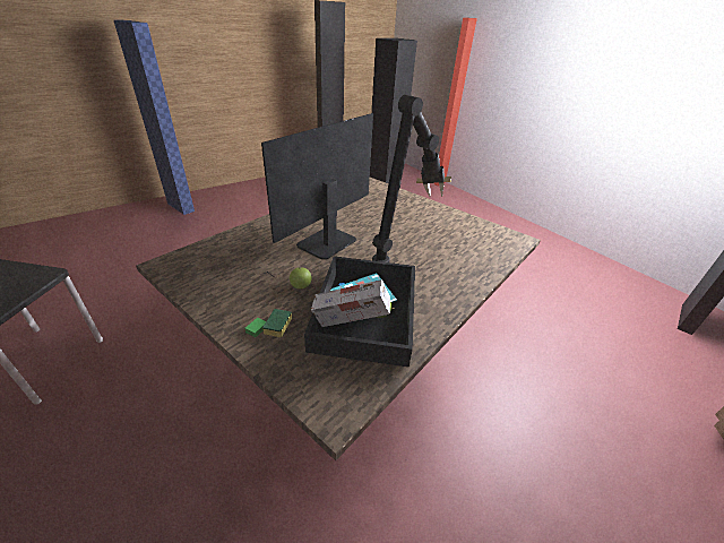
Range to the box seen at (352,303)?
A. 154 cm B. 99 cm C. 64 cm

B

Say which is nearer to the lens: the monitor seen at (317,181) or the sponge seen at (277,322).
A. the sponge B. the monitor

A

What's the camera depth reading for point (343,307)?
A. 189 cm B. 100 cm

B

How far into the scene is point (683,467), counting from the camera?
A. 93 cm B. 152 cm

B

